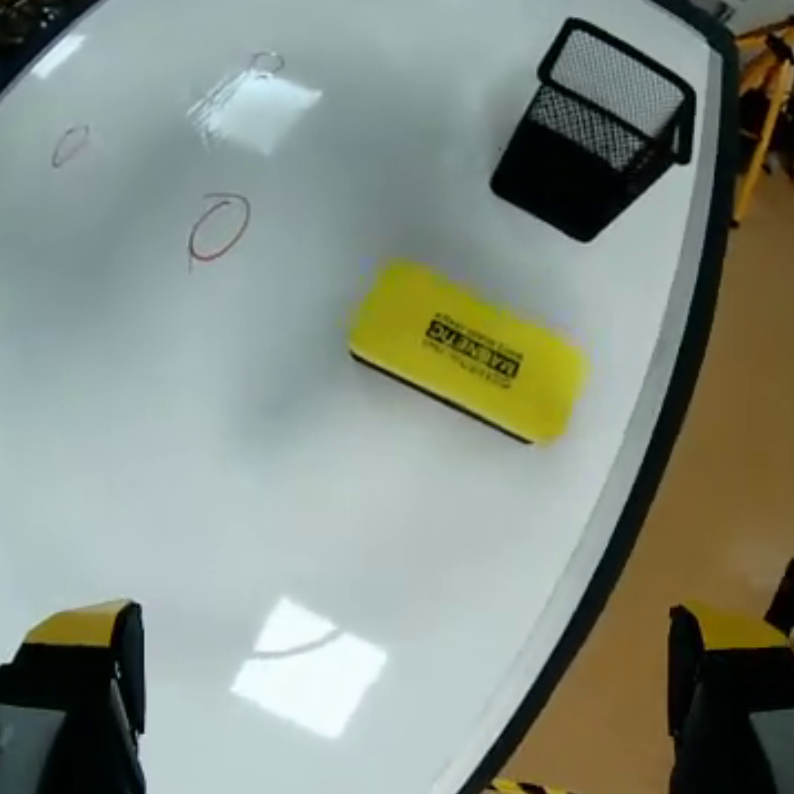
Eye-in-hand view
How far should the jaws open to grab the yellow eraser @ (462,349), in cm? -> Best guess: 5 cm.
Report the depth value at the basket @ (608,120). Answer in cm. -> Estimated at 16 cm.
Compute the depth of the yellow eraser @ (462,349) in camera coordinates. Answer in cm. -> Estimated at 21 cm.
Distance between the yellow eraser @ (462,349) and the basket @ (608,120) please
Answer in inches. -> Roughly 5 in.
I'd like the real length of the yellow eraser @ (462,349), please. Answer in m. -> About 0.11 m, I think.
